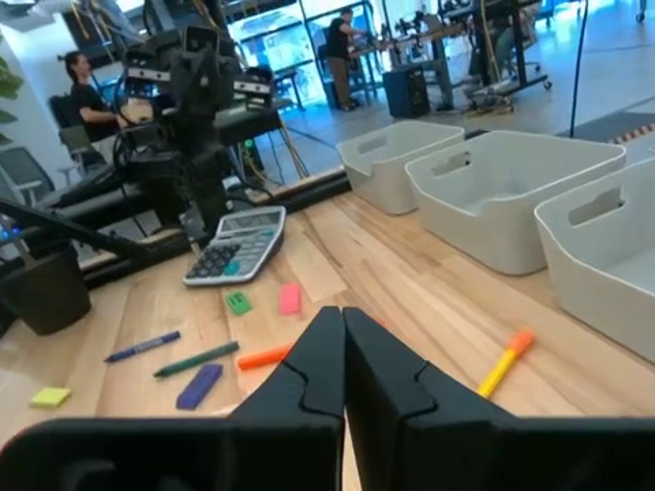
**Question:** With 20 inches more along my pointing direction, would I still be short of the teal crayon? Answer yes or no.
**Answer:** No.

**Question:** Work out how far left or right the yellow pencil is from the claw.
**Answer:** 5.9 inches right.

**Question:** How much more forward travel do the fingers need to be level with the yellow pencil?
**Answer:** Around 7.3 inches.

**Question:** What planar move lines the claw up with the teal crayon, no forward motion?
**Answer:** 5.2 inches left / 8.0 inches down.

